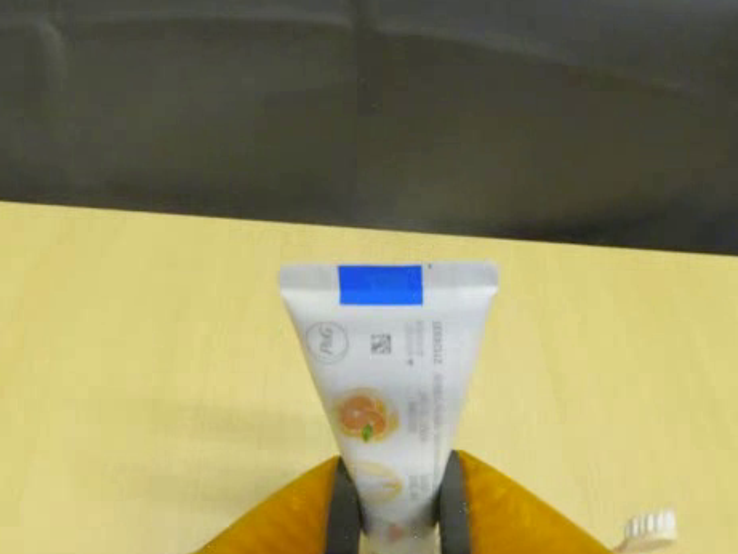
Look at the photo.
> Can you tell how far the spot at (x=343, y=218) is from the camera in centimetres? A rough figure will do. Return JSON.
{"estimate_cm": 61}
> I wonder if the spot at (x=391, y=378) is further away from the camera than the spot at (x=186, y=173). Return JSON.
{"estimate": false}
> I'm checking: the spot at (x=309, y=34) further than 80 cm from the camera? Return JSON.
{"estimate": false}
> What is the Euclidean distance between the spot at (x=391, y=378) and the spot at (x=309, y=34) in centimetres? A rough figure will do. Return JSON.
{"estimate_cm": 44}
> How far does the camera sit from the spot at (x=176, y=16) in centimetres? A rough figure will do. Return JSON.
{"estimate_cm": 41}
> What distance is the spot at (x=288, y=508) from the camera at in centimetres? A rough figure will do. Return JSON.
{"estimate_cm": 11}
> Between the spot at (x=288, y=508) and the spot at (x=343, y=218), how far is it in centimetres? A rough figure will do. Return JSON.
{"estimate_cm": 52}
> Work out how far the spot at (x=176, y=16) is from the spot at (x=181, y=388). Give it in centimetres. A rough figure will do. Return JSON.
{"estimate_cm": 39}
